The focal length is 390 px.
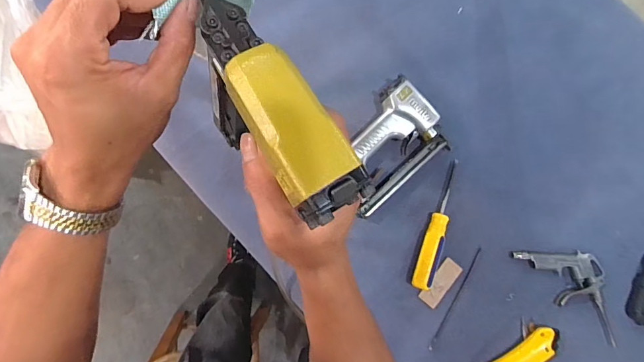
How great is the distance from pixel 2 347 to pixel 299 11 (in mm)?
566

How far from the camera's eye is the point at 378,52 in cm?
64.5

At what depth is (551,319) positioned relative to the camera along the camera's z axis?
59.2cm

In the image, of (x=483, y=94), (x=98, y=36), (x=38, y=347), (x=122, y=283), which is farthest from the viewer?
(x=122, y=283)

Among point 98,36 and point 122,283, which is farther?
point 122,283

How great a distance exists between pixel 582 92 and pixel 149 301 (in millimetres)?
1304

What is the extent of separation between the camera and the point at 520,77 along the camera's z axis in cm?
66.2

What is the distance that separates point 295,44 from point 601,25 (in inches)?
21.49

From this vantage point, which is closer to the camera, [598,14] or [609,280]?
[609,280]

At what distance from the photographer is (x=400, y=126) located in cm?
59.7

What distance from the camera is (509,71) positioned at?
656mm

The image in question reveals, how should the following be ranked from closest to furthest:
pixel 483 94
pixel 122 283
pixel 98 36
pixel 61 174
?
pixel 98 36, pixel 61 174, pixel 483 94, pixel 122 283

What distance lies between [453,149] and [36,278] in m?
0.541

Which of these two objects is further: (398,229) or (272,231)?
(398,229)

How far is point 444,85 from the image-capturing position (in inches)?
25.10

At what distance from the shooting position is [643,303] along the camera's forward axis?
0.598m

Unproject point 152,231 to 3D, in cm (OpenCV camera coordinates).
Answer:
(-56.6, 16.6, 130.5)

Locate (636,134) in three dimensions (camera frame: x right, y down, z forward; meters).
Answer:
(0.524, -0.079, 0.649)

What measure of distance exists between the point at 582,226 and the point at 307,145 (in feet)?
1.930

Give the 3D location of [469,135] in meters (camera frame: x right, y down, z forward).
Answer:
(0.236, -0.073, 0.621)

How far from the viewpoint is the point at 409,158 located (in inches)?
24.08

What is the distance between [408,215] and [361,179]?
16.45 inches

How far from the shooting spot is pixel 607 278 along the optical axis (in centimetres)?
59.8
